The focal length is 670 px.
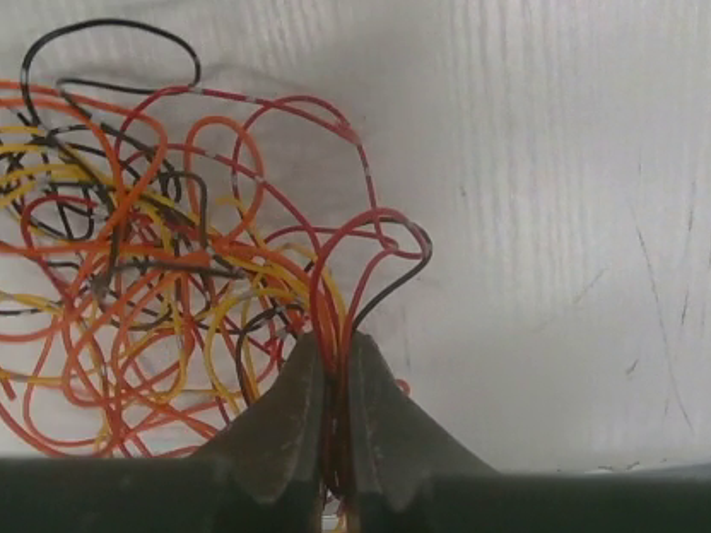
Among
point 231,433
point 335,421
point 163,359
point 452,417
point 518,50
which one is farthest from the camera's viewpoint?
point 452,417

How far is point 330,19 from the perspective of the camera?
0.18 meters

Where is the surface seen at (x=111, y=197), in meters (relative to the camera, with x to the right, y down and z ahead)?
(-0.068, -0.019, 0.185)

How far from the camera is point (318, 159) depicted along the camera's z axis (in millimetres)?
193

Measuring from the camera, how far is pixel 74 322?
0.20 metres

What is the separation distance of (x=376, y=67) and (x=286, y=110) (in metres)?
0.03

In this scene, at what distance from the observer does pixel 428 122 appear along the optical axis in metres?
0.19

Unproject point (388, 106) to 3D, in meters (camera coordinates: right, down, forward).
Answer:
(0.009, -0.045, 0.187)

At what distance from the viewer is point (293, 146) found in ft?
0.63

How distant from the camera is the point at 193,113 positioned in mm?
189

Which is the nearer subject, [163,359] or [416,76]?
[416,76]

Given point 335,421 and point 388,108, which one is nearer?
point 335,421

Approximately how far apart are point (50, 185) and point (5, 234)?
0.03 meters

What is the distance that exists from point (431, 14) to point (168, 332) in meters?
0.12

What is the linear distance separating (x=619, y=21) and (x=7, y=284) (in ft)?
0.64

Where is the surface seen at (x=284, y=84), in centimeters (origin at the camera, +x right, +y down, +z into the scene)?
(-2.0, -5.1, 18.5)

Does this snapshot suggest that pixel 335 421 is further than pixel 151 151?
No

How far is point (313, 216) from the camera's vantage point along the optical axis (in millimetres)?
200

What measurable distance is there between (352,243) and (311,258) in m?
0.01

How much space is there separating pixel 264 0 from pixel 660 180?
122mm

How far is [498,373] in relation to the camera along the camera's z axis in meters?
0.22

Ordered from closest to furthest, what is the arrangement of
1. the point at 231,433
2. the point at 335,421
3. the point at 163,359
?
the point at 231,433 → the point at 335,421 → the point at 163,359

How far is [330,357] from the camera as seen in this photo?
0.435 ft
